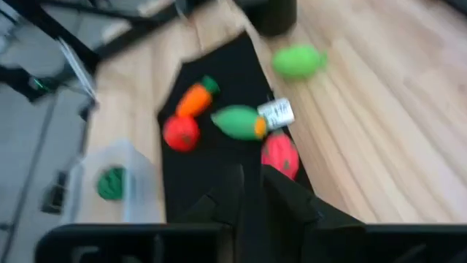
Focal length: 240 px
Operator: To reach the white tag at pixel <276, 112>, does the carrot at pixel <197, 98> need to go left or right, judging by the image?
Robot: right
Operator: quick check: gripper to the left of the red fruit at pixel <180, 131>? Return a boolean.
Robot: False
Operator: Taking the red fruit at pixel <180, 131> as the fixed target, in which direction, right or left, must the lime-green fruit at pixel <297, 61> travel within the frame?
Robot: left
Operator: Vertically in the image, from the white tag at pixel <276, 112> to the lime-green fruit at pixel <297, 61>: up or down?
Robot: up
